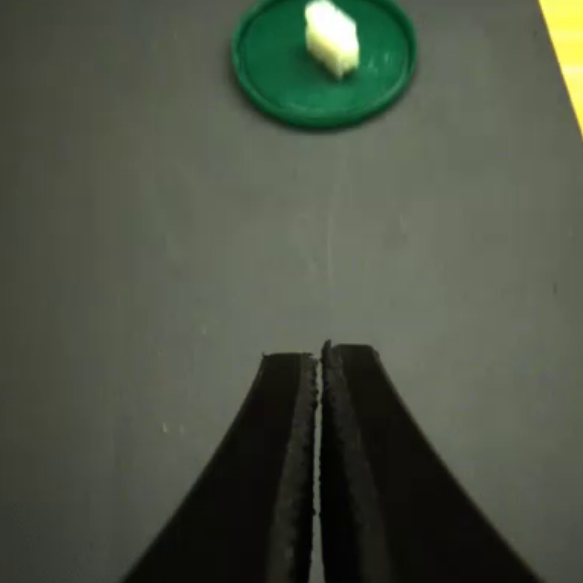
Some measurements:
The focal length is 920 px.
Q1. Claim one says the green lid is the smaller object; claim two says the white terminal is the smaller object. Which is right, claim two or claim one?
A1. Claim two

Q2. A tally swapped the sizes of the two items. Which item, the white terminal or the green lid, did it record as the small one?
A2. The green lid

